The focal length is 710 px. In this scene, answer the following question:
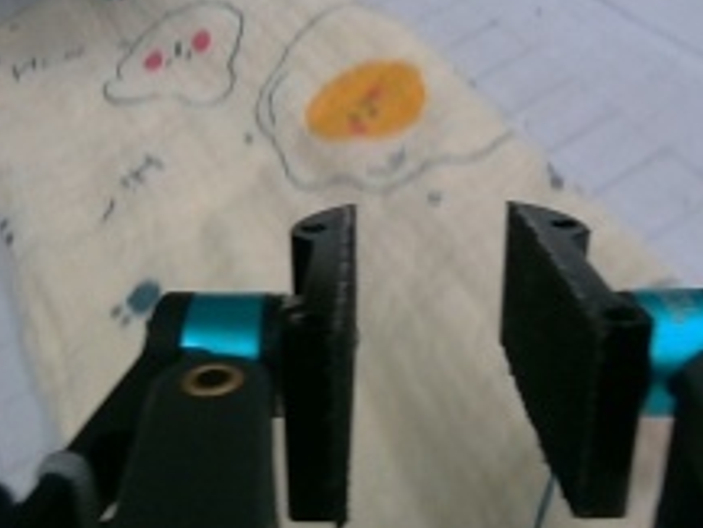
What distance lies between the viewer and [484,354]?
0.16 metres

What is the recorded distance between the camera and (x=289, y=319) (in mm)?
77

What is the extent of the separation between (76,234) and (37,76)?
0.09 meters

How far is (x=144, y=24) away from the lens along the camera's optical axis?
280mm

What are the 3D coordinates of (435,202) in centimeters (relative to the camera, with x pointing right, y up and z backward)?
(2.3, 1.7, -19.3)

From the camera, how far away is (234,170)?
8.59 inches

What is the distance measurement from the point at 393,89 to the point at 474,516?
13.2cm

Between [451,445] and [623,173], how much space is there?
0.09 metres

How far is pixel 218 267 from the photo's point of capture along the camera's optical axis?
197mm

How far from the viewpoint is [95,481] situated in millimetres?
68

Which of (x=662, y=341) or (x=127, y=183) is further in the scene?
(x=127, y=183)

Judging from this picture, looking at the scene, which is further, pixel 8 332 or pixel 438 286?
pixel 8 332

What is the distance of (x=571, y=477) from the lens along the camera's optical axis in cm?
7.8

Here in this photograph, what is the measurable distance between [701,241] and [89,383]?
0.16m

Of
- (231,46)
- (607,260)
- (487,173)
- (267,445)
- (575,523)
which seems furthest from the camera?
(231,46)

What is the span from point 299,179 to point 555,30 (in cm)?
9.6

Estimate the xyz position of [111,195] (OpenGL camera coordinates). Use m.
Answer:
(-0.076, 0.022, -0.224)

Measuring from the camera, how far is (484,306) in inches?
6.75

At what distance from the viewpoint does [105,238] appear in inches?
8.42

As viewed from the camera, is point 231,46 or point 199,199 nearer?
point 199,199

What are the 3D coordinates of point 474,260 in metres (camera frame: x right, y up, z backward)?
(0.031, 0.001, -0.180)

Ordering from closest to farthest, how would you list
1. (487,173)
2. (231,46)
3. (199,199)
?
(487,173)
(199,199)
(231,46)

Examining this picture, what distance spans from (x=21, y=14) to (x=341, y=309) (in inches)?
11.49
